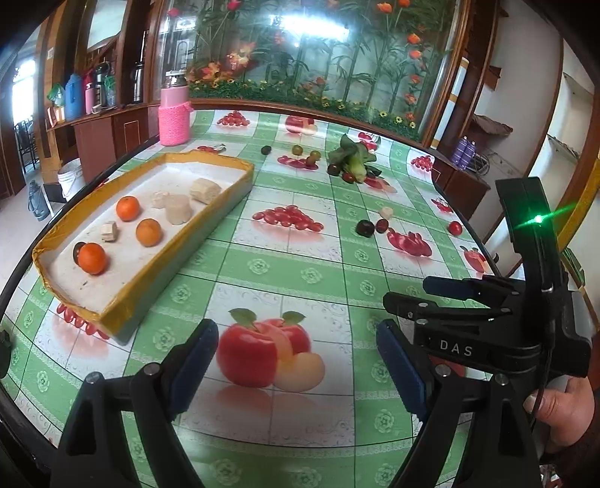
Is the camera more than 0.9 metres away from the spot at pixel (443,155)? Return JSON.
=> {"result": true}
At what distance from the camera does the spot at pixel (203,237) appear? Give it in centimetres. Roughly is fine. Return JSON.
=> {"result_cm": 24}
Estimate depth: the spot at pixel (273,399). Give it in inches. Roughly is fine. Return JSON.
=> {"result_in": 6}
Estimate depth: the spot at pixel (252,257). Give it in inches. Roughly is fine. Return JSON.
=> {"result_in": 10}
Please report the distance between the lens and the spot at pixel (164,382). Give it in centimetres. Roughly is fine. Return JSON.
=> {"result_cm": 6}
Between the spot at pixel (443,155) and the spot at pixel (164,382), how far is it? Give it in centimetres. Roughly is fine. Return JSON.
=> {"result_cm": 179}
